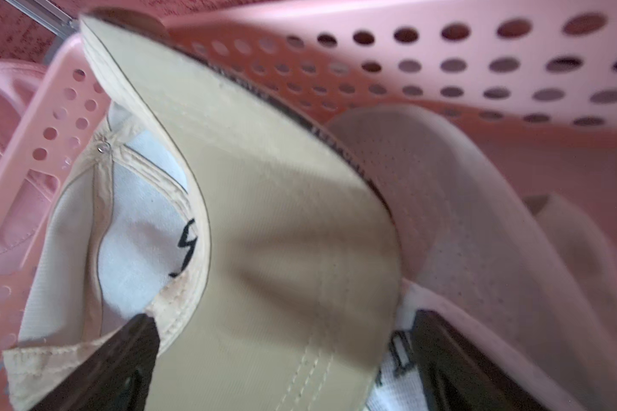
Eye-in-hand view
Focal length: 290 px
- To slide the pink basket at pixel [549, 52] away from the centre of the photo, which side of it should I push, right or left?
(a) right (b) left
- (b) left
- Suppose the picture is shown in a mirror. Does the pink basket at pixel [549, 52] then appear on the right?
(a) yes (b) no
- (b) no
